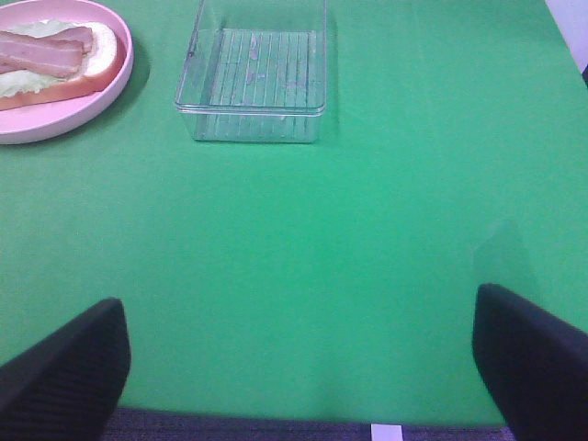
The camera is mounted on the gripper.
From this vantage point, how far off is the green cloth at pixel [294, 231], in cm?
37.8
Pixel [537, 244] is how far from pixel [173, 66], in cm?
38.7
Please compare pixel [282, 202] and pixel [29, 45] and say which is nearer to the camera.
pixel [282, 202]
